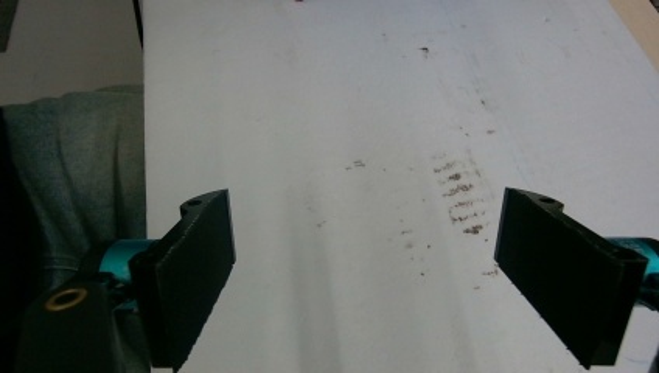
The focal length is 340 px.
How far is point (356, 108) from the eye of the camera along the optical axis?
0.976 ft

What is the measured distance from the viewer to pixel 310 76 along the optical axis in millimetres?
305

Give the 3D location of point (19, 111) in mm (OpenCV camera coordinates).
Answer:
(-335, -81, 364)

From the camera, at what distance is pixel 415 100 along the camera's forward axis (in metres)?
0.306

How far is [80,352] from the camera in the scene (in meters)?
0.046

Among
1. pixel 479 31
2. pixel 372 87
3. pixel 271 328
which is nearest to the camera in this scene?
pixel 271 328

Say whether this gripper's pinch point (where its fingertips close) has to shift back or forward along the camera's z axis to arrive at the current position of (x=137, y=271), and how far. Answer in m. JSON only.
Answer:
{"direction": "back", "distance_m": 0.052}

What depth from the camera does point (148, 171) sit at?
0.257 metres

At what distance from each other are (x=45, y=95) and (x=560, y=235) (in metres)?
1.362

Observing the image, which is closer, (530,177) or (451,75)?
(530,177)

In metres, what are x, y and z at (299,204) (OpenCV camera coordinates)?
(-0.023, 0.014, 0.260)

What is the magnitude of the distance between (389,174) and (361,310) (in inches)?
4.22

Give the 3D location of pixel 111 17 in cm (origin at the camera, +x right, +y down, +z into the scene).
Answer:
(-75.8, -58.7, 116.7)

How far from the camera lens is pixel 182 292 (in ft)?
0.224

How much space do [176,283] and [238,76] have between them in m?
0.263

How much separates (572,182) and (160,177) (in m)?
0.341

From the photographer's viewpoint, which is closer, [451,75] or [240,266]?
[240,266]

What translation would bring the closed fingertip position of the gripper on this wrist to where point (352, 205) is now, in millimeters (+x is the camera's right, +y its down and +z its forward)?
(9, 9, 151)

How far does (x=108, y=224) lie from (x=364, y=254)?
0.980ft

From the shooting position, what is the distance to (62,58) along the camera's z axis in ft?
3.572

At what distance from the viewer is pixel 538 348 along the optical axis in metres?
0.237

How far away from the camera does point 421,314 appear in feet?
0.780

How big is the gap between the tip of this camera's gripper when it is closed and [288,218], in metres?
0.149

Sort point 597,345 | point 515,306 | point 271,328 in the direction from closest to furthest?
point 597,345 → point 271,328 → point 515,306

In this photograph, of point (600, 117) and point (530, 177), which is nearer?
point (530, 177)

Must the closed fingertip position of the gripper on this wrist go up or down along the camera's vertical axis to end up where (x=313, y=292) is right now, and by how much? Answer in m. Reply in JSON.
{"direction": "down", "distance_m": 0.068}

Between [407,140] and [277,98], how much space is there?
118 mm
